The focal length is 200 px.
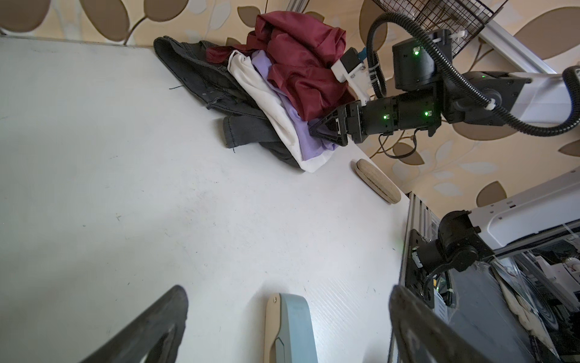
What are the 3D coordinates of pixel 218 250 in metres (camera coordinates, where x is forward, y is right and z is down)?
(0.272, -0.096, 0.086)

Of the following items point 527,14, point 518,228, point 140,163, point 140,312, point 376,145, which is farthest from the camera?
point 376,145

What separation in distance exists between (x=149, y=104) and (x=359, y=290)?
0.476 m

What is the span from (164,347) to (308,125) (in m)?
0.391

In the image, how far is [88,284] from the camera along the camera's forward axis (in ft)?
0.631

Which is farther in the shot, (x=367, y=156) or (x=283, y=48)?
(x=367, y=156)

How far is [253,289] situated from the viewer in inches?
10.48

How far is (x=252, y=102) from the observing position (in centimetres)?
43.3

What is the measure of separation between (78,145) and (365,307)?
473 mm

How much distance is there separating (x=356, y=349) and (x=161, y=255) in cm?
29.2

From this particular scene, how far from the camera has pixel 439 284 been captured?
49.3 cm

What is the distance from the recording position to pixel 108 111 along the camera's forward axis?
0.305m

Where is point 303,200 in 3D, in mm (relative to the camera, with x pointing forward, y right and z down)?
(411, 26, 36)

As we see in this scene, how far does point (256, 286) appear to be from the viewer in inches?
10.65

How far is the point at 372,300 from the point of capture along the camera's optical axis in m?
0.359

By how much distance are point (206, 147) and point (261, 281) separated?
0.761ft

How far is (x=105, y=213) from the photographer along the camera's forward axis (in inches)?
9.06

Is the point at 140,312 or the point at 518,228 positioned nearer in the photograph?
the point at 140,312

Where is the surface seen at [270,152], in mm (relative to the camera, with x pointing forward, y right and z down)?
(446, -44, -59)

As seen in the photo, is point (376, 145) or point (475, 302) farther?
point (376, 145)

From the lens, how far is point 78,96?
0.964 ft

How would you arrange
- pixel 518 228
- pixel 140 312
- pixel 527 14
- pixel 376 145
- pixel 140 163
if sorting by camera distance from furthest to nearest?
1. pixel 376 145
2. pixel 527 14
3. pixel 518 228
4. pixel 140 163
5. pixel 140 312

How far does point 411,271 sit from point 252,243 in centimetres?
36.8
